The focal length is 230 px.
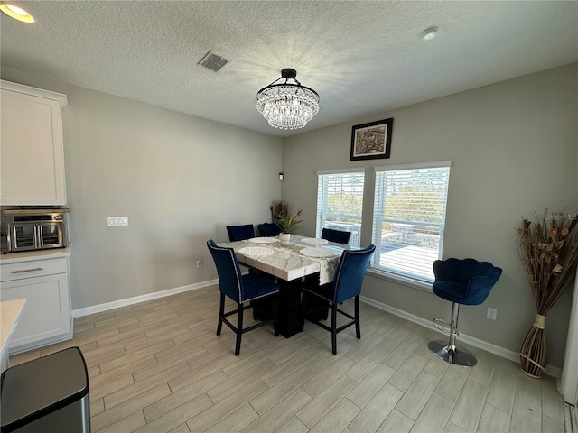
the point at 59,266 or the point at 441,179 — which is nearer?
the point at 59,266

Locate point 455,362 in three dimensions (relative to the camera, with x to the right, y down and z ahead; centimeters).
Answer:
(158, 138, 220)

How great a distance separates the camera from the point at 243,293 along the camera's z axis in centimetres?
219

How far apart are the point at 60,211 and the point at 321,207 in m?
3.39

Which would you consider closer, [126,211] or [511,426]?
[511,426]

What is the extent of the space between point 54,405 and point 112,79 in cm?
284

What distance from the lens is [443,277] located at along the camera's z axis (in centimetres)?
255

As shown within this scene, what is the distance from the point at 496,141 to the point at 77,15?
3.65 m

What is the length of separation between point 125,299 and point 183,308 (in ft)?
2.61

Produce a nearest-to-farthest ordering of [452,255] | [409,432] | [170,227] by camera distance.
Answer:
1. [409,432]
2. [452,255]
3. [170,227]

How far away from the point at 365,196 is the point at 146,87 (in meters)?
3.08

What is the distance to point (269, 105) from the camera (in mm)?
2107

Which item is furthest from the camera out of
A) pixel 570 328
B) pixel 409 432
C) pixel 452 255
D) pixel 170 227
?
pixel 170 227

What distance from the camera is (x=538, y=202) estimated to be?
6.92ft

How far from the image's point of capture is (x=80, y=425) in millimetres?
1103

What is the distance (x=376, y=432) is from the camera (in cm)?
151

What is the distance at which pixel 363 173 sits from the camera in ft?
11.3

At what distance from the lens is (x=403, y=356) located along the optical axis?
89.3 inches

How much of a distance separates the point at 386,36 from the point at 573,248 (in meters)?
2.24

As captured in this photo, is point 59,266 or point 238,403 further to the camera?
point 59,266

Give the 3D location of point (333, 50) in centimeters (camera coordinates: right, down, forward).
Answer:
(36, -135, 188)

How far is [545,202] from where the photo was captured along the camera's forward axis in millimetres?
2082

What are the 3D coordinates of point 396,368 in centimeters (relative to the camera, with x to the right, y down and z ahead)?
(97, 139, 211)
